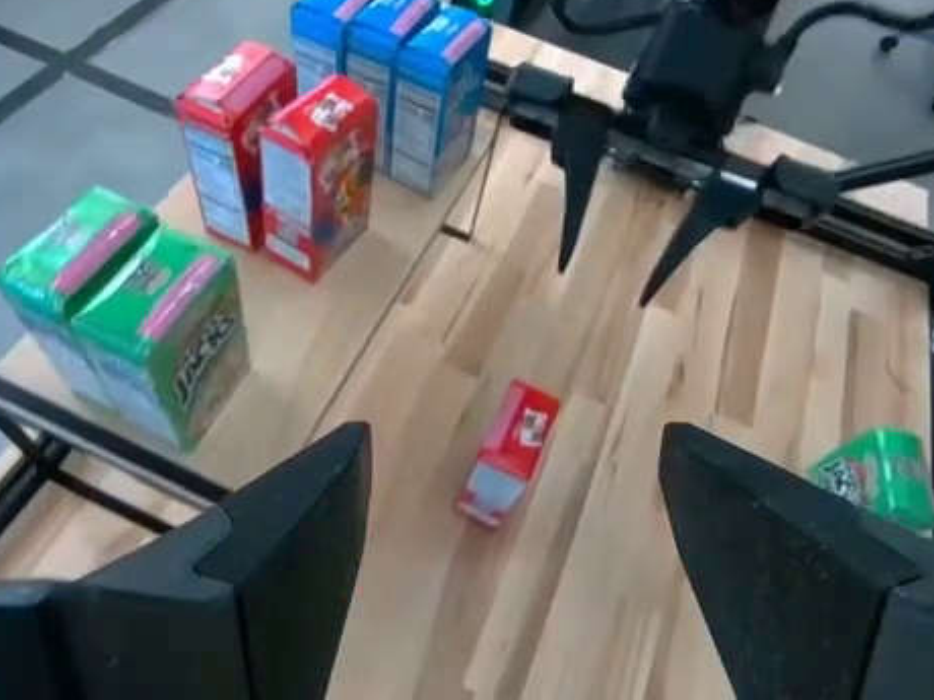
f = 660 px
Query: Along its longest axis, how long is the red box near (319, 134)?
Result: roughly 132 mm
Query: Depth to the green box near (61, 266), please.
Result: roughly 313 mm
Query: Looking at this photo, what's the depth of the red box near (319, 134)?
Result: roughly 388 mm
Query: Find the distance between the green box near (61, 266) and the red box near (319, 134).
Result: roughly 157 mm
